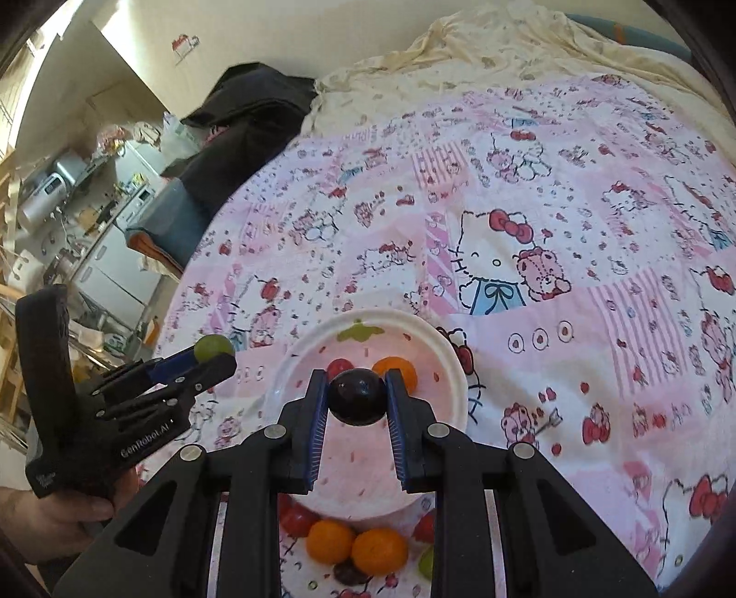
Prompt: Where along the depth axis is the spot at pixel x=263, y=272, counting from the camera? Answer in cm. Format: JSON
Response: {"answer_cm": 41.7}

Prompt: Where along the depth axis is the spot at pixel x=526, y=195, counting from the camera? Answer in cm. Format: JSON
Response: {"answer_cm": 26.9}

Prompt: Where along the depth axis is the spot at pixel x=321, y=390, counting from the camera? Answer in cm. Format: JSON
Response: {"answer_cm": 10.5}

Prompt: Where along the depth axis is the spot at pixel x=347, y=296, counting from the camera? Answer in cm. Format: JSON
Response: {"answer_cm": 31.2}

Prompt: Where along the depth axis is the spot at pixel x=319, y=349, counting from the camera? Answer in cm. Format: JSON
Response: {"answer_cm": 29.7}

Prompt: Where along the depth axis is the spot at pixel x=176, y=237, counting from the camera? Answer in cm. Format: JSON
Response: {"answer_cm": 49.2}

